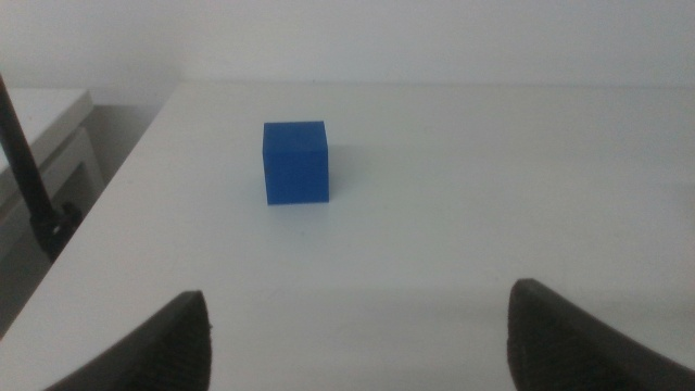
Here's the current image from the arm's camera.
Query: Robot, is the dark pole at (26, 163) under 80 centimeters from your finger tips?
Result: Yep
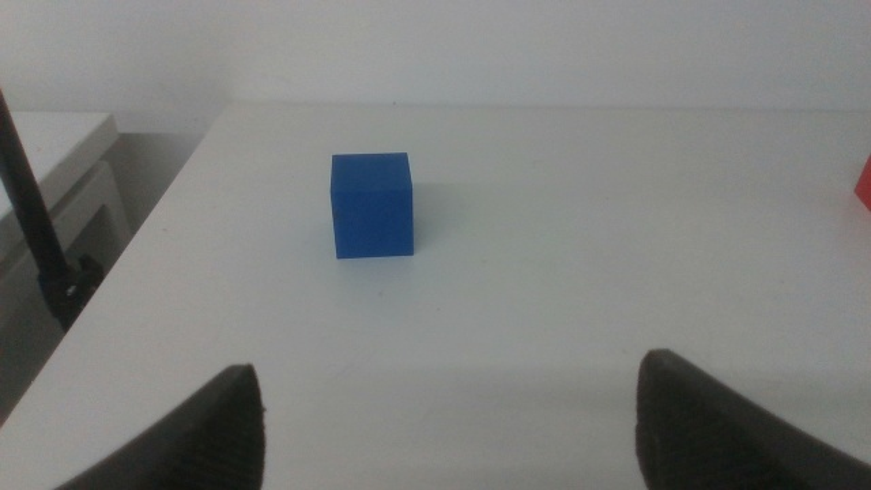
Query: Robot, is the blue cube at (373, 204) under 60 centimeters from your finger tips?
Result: Yep
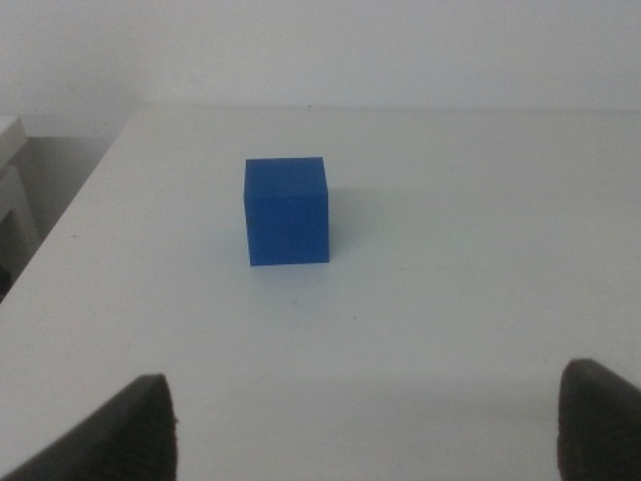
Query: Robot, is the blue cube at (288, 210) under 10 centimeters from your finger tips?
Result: Nope
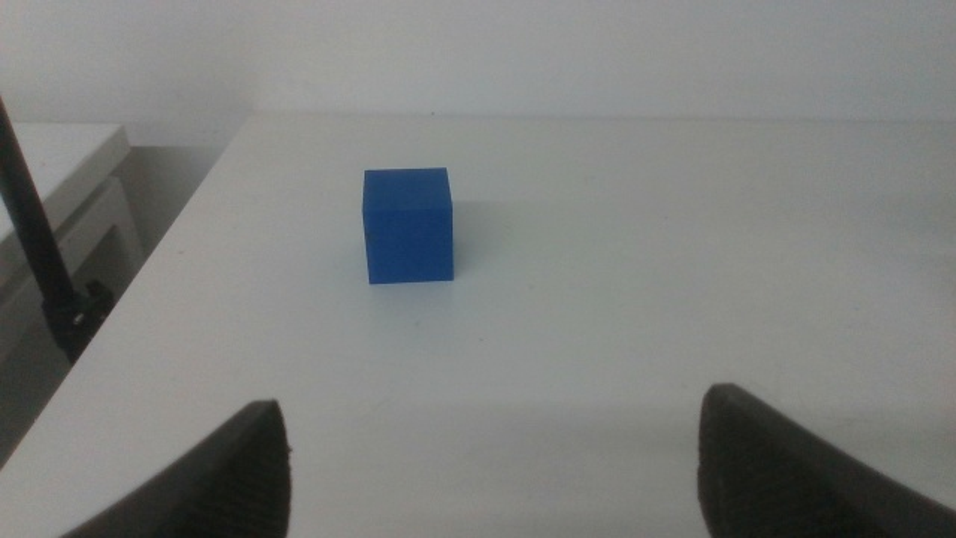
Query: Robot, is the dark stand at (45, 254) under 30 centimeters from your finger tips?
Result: Nope
